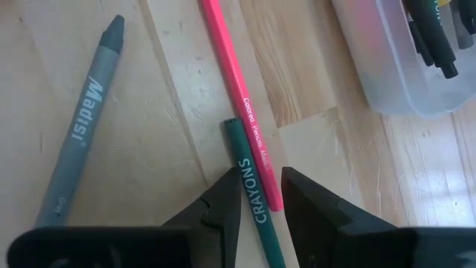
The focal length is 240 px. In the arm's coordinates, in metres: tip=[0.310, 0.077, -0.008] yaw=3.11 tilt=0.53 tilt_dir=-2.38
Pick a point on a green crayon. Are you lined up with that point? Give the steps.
Green crayon: at (256, 195)
Going straight down, the gripper lands at: (254, 175)
Error right in the picture: about 0.000 m
Error up in the picture: about -0.010 m
Picture right, in the arm's axes = (cos(yaw), sin(yaw)) = (cos(3.11), sin(3.11)) = (-1.000, 0.032)
Picture up, in the arm's axes = (-sin(yaw), cos(yaw)) = (-0.032, -1.000)
Move = error right * picture right + error up * picture up = 0.000 * (-1.000, 0.032) + (-0.010) * (-0.032, -1.000) = (0.000, 0.010) m
Target = tip + move = (0.310, 0.077) + (0.000, 0.010) = (0.310, 0.087) m
Length of the move = sqrt(0.000^2 + 0.010^2) = 0.010 m
Lined up (within 0.02 m)? 0.010 < 0.02, so yes
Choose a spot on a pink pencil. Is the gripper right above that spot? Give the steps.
Pink pencil: at (242, 104)
Going straight down, the gripper lands at: (254, 175)
Error right in the picture: about -0.007 m
Error up in the picture: about 0.033 m
Picture right, in the arm's axes = (cos(yaw), sin(yaw)) = (cos(3.11), sin(3.11)) = (-1.000, 0.032)
Picture up, in the arm's axes = (-sin(yaw), cos(yaw)) = (-0.032, -1.000)
Move = error right * picture right + error up * picture up = -0.007 * (-1.000, 0.032) + 0.033 * (-0.032, -1.000) = (0.006, -0.033) m
Target = tip + move = (0.310, 0.077) + (0.006, -0.033) = (0.316, 0.044) m
Length of the move = sqrt(0.006^2 + (-0.033)^2) = 0.034 m
Lined up (within 0.02 m)? 0.034 >= 0.02, so no
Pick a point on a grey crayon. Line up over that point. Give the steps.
Grey crayon: at (82, 130)
Going straight down, the gripper lands at: (254, 175)
Error right in the picture: about -0.072 m
Error up in the picture: about 0.020 m
Picture right, in the arm's axes = (cos(yaw), sin(yaw)) = (cos(3.11), sin(3.11)) = (-1.000, 0.032)
Picture up, in the arm's axes = (-sin(yaw), cos(yaw)) = (-0.032, -1.000)
Move = error right * picture right + error up * picture up = -0.072 * (-1.000, 0.032) + 0.020 * (-0.032, -1.000) = (0.071, -0.022) m
Target = tip + move = (0.310, 0.077) + (0.071, -0.022) = (0.381, 0.055) m
Length of the move = sqrt(0.071^2 + (-0.022)^2) = 0.074 m
Already lined up (within 0.02 m)? 0.074 >= 0.02, so no
